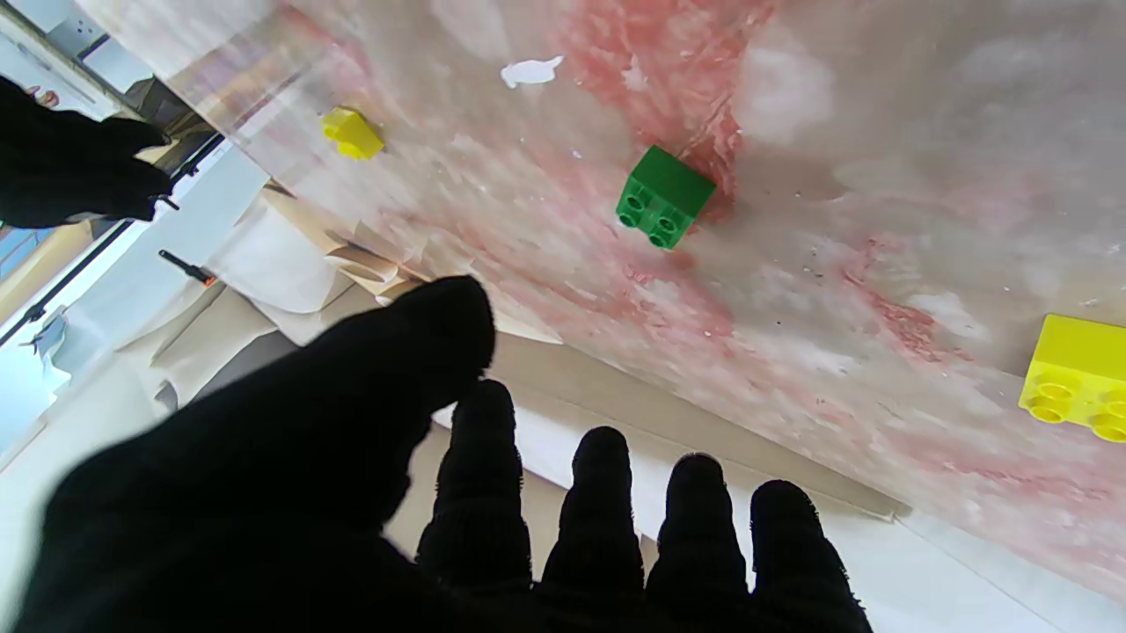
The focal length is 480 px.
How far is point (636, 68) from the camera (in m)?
0.166
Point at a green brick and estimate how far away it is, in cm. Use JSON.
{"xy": [663, 196], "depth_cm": 19.0}
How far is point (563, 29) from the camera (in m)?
0.170
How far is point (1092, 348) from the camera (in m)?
0.143
